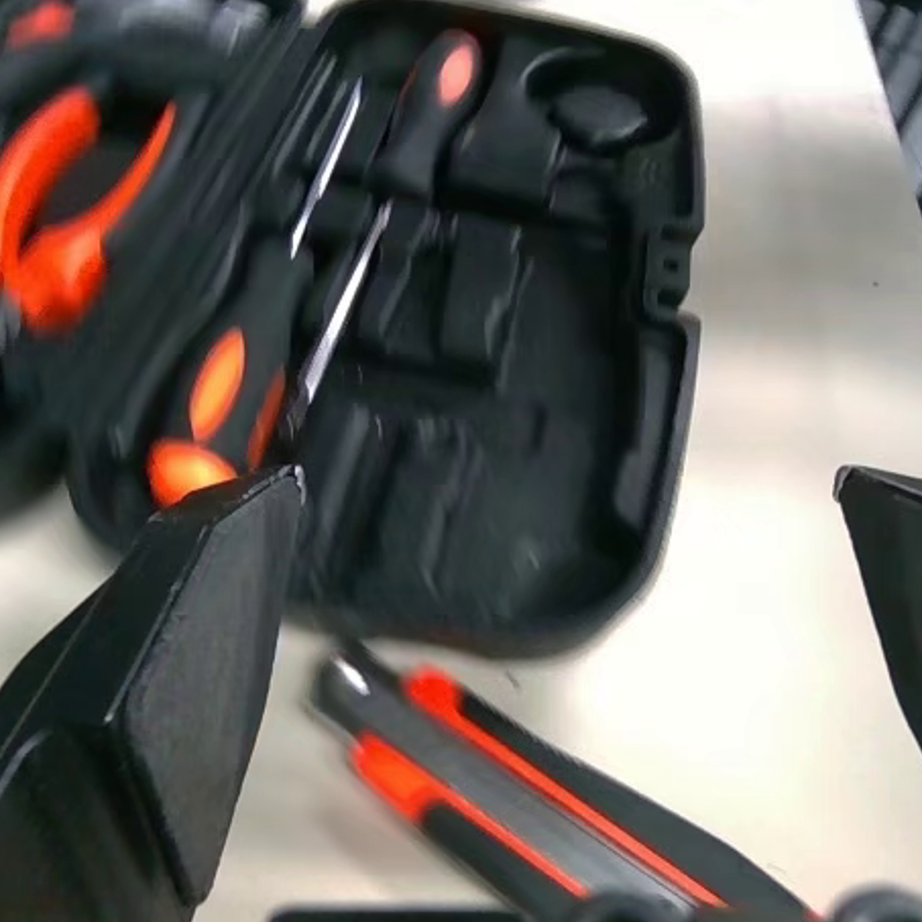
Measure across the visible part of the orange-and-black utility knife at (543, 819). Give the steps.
True size: about 2.9 cm
Endpoints: (500, 892), (578, 761)
Size in pixels = sqrt((578 - 500)^2 + (892 - 761)^2) = 152 px
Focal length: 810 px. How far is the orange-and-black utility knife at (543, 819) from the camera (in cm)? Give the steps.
Depth = focal length * true size / size in pixels = 810 * 2.9 / 152 = 15.5 cm
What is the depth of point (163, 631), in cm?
6.4
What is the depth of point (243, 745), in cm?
8.2
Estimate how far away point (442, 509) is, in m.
0.195
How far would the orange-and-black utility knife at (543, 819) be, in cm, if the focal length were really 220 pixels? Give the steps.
Depth = focal length * true size / size in pixels = 220 * 2.9 / 152 = 4.2 cm
